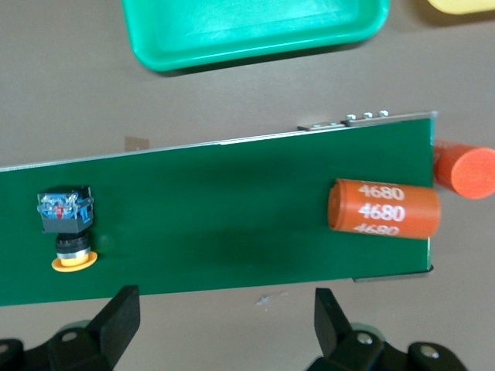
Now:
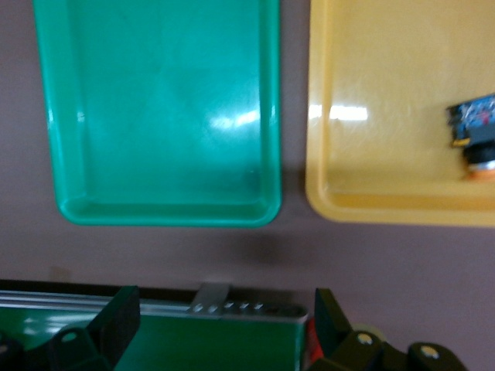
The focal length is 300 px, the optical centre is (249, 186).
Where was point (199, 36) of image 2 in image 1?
out of view
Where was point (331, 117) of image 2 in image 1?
out of view
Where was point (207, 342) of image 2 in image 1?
[334, 156]
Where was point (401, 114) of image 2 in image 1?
out of view
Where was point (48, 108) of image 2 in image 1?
out of view
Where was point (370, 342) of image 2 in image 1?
on the gripper
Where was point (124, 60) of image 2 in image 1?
out of view
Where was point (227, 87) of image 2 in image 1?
out of view
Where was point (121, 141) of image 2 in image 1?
out of view
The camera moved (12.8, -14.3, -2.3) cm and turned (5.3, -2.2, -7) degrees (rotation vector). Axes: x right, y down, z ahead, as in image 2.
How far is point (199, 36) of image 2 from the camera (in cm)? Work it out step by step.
Same point in image 1: out of view, so can't triangulate
Depth ≈ 31.5 cm
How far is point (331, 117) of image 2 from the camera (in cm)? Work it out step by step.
Same point in image 1: out of view, so can't triangulate
Depth ≈ 31.1 cm
